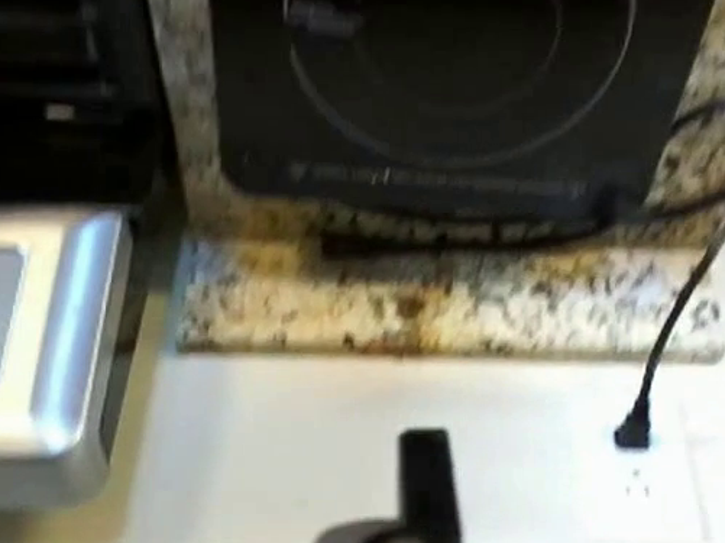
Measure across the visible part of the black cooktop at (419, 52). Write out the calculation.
True span ~ 29.0 cm
Endpoints: (216, 52), (693, 52)
Span in pixels = 693 - 216 = 477 px
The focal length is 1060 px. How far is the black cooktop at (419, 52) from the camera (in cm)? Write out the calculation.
Depth = focal length * true span / span in pixels = 1060 * 29.0 / 477 = 64.4 cm
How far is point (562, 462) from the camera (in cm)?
76.1
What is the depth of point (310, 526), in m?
0.725
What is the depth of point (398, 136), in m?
0.693
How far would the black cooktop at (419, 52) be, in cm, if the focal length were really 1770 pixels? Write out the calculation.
Depth = focal length * true span / span in pixels = 1770 * 29.0 / 477 = 107.6 cm
